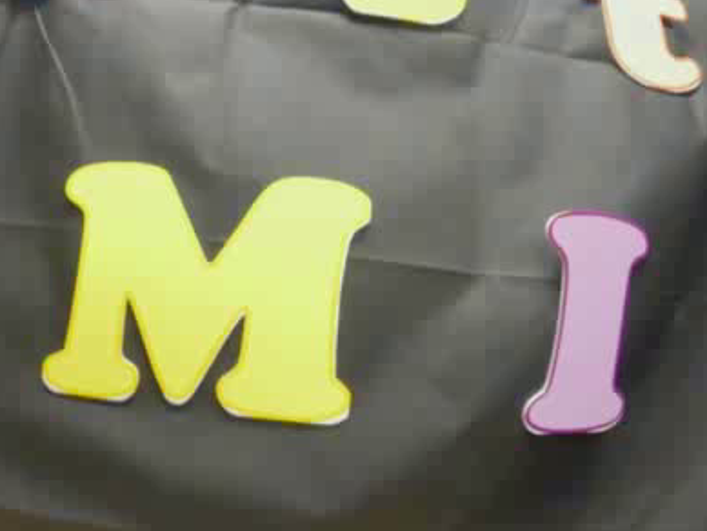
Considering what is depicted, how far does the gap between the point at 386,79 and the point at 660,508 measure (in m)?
0.774

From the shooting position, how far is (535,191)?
734mm

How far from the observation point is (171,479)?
0.581 m

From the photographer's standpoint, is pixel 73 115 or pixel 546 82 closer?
pixel 73 115

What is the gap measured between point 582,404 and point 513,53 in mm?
563

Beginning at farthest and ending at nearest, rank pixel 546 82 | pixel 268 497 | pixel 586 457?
1. pixel 546 82
2. pixel 586 457
3. pixel 268 497

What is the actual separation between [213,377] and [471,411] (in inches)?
11.92

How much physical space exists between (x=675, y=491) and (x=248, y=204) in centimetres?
74.0

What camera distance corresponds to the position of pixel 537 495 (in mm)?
669

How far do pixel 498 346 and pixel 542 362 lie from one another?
0.065 meters

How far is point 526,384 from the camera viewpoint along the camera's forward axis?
675 mm

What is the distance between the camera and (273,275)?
0.643m

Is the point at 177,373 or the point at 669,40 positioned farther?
the point at 669,40

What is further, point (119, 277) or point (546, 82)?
point (546, 82)

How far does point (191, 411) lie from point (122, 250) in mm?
222

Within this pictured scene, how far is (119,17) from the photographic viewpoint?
684 millimetres

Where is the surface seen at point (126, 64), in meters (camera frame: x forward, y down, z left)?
(0.672, -0.304, 0.278)

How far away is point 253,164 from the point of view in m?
0.675

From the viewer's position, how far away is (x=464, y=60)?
2.556 ft

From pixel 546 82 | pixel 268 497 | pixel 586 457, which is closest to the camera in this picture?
pixel 268 497

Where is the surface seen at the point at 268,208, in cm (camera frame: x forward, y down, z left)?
(65.9, -7.5, 9.6)

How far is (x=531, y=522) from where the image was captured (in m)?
0.666

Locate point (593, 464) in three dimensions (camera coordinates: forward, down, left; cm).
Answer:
(68.5, 28.3, -32.9)
